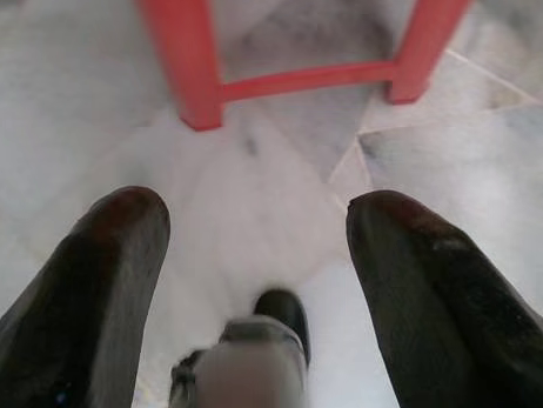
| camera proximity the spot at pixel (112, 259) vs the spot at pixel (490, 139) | the spot at pixel (112, 259) |
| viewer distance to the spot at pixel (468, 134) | 66.6 cm |
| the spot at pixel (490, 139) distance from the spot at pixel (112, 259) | 68.4 cm |
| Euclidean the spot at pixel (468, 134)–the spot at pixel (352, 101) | 16.4 cm |
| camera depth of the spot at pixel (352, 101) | 66.9 cm |
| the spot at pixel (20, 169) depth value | 68.5 cm |
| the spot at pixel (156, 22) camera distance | 35.5 cm |
